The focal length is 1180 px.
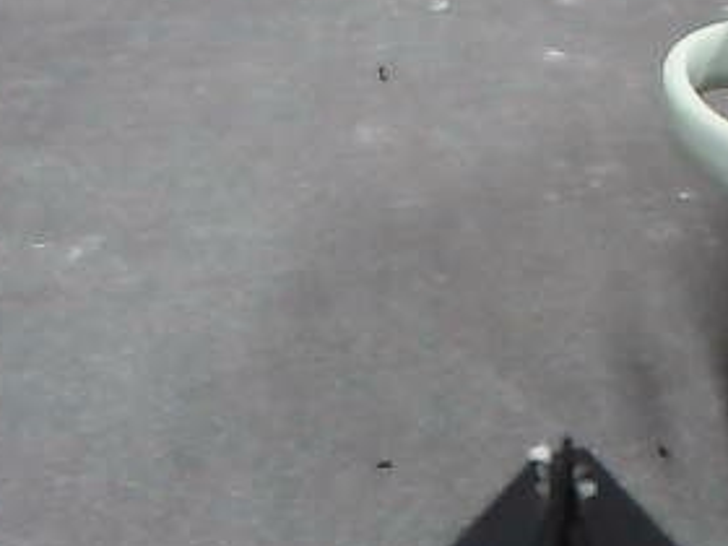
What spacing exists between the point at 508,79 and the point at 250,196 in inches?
5.14

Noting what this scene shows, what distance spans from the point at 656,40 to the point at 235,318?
0.838 feet

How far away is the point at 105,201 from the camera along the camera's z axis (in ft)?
1.432

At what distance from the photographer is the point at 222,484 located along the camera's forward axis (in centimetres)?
30.7

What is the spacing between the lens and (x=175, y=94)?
1.666 feet

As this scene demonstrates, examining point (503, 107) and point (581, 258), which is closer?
point (581, 258)

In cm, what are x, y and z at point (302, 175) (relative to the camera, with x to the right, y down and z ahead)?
(-2.2, -3.6, 44.1)

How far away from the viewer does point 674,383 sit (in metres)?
0.320

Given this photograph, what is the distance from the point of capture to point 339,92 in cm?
49.8

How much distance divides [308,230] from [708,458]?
0.547 ft

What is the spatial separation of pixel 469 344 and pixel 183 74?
235mm

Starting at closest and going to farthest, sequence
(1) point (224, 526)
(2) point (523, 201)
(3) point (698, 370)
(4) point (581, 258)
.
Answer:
(1) point (224, 526)
(3) point (698, 370)
(4) point (581, 258)
(2) point (523, 201)

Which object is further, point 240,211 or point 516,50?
point 516,50

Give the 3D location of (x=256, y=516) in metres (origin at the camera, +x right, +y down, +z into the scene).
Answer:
(-0.026, 0.059, 0.297)

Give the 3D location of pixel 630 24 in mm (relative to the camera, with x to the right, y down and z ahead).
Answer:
(123, -116, 538)

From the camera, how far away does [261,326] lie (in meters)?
0.363

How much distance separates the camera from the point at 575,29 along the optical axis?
536 millimetres

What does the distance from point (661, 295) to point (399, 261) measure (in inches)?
3.38

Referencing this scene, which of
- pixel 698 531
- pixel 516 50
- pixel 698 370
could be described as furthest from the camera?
pixel 516 50

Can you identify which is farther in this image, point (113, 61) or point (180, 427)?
point (113, 61)

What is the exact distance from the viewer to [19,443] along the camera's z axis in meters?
0.330

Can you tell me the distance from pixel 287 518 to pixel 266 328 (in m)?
0.080

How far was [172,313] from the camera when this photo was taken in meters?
0.373
